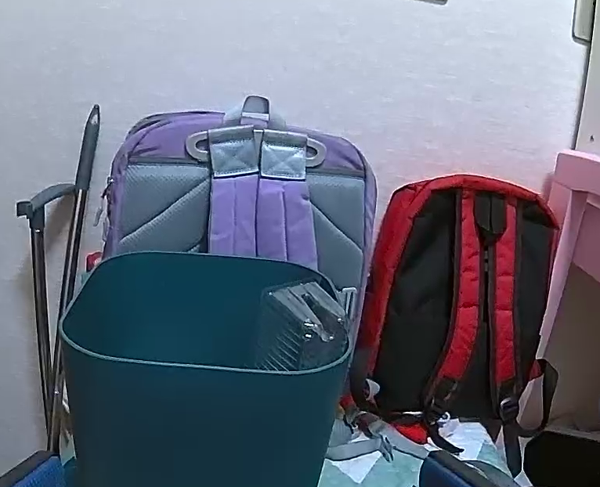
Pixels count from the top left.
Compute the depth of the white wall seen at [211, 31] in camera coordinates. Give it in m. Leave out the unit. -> 0.748
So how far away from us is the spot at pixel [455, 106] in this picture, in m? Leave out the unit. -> 0.821
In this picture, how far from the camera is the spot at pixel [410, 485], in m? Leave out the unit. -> 0.700
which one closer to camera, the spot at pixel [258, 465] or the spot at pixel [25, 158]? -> spot at pixel [258, 465]
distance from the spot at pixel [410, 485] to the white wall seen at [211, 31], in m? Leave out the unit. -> 0.648
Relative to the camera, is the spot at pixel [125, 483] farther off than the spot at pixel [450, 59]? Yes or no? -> No.
